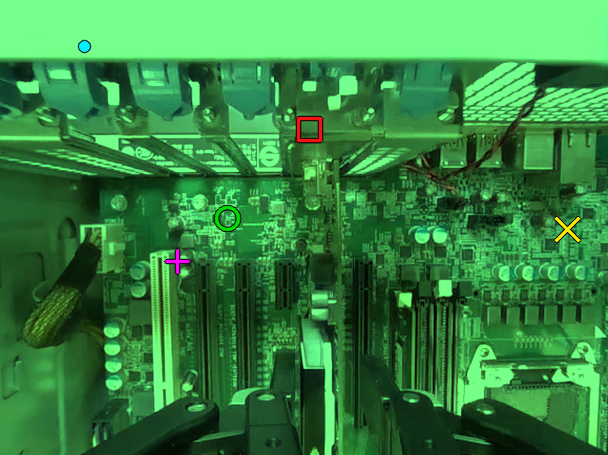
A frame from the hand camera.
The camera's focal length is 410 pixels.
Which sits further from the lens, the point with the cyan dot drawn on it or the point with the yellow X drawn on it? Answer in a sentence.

As for the point with the yellow X drawn on it and the point with the cyan dot drawn on it, the farther away is the point with the yellow X drawn on it.

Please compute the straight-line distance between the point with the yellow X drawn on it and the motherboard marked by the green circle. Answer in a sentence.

The motherboard marked by the green circle lies at a distance from the point with the yellow X drawn on it of about 0.183 metres.

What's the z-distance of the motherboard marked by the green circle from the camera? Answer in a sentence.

The camera sees the motherboard marked by the green circle at a depth of 0.215 metres.

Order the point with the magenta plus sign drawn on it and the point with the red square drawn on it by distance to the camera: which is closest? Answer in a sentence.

Between the point with the magenta plus sign drawn on it and the point with the red square drawn on it, the one more in the foreground is the point with the red square drawn on it.

